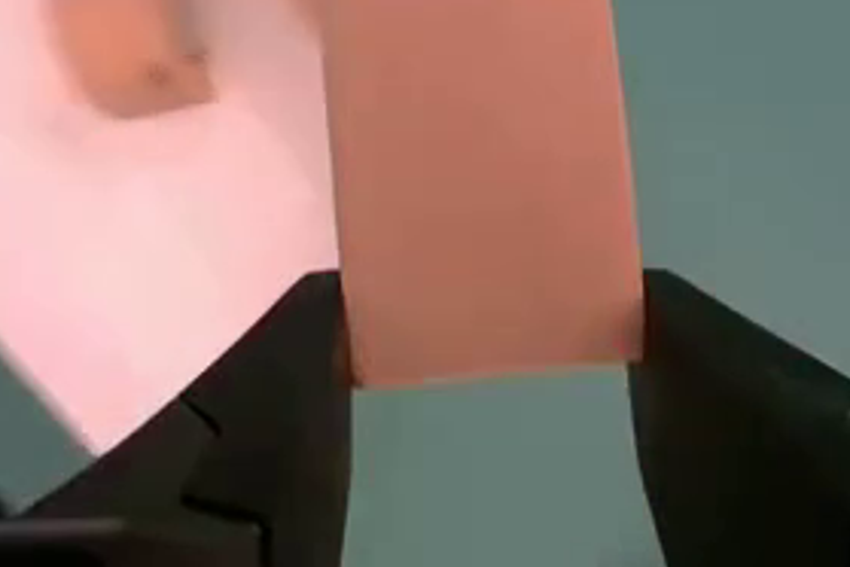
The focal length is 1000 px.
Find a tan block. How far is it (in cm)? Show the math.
Location: (488, 227)
Edge pixels: (336, 182), (628, 155)
Size in pixels = sqrt((628 - 336)^2 + (182 - 155)^2) = 293 px
Real size: about 2.9 cm
Depth = focal length * real size / size in pixels = 1000 * 2.9 / 293 = 9.9 cm
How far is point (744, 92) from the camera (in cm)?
27.6
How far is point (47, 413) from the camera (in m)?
0.348
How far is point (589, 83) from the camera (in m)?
0.100
